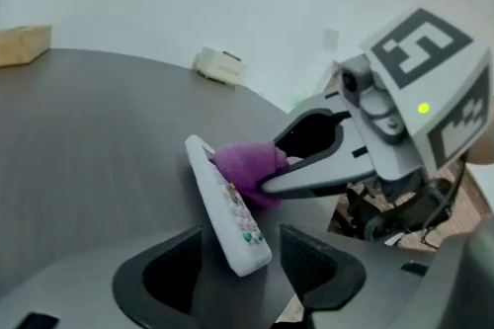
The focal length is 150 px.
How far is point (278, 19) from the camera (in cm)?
73.2
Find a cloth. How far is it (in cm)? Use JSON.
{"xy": [242, 163], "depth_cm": 12.9}
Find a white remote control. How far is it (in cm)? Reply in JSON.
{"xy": [247, 251], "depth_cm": 7.8}
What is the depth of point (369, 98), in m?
0.077
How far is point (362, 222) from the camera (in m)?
0.882
